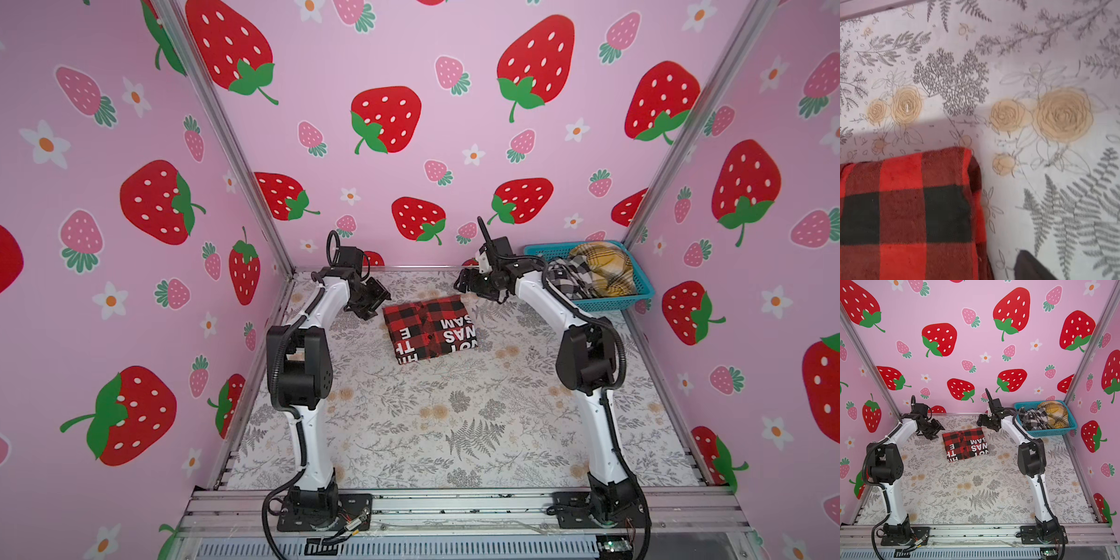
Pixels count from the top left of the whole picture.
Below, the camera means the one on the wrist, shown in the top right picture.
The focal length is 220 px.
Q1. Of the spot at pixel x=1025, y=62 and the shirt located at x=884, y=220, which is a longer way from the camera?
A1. The spot at pixel x=1025, y=62.

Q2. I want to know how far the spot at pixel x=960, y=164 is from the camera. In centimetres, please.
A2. About 17.0 centimetres.

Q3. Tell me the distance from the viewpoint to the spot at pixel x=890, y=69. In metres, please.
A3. About 0.242 metres.

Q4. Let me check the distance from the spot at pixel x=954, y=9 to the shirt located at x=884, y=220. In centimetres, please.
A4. About 20.2 centimetres.

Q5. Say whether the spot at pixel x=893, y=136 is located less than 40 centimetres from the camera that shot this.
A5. Yep.

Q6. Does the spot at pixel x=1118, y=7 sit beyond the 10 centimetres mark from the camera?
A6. Yep.

